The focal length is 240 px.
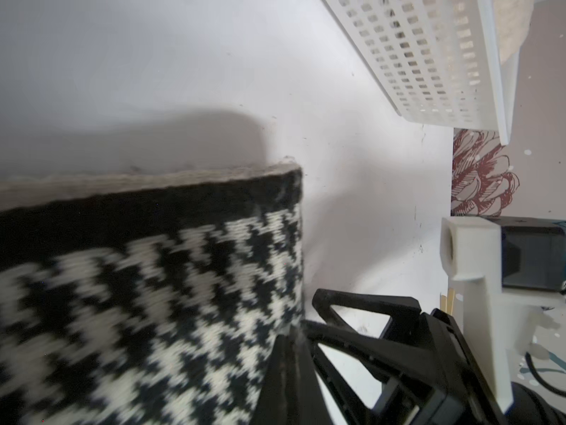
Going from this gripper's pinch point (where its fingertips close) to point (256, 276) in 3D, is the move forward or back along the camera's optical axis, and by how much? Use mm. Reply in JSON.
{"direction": "forward", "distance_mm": 35}

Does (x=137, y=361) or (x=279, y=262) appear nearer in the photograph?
(x=137, y=361)

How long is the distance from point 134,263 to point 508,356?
17.0 cm

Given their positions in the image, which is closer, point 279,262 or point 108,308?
point 108,308

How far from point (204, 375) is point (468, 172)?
68.3 cm

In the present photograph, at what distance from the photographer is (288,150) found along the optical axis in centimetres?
17.8

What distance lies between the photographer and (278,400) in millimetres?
63

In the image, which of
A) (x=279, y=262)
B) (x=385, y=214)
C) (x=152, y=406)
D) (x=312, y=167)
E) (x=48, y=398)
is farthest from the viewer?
(x=385, y=214)

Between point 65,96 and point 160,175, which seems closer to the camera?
point 65,96

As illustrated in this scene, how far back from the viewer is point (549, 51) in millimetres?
448

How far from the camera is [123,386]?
96 millimetres

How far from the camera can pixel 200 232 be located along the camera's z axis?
4.24 inches

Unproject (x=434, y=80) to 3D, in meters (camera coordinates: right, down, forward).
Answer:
(0.140, -0.114, 0.214)

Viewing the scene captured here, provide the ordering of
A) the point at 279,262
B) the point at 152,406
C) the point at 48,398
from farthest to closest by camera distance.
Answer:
1. the point at 279,262
2. the point at 152,406
3. the point at 48,398

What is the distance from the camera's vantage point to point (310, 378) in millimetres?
69

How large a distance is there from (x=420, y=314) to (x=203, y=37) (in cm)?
21.8

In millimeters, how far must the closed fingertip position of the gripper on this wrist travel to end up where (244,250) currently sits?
46

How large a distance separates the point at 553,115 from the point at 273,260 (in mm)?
660

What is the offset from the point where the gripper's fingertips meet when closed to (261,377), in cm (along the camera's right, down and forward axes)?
(-1.4, 4.1, 4.5)

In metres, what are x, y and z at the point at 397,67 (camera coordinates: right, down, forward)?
(0.109, -0.129, 0.221)

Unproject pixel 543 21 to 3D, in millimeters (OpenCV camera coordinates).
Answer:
(511, -352, 449)

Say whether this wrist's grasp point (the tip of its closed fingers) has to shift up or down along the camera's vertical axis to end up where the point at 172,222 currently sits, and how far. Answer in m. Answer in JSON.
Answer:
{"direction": "up", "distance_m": 0.045}

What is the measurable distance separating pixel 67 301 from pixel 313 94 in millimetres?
190

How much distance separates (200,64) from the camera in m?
0.13

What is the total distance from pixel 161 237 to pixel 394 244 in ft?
0.99

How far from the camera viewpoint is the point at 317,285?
21.1cm

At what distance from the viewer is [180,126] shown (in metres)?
0.12
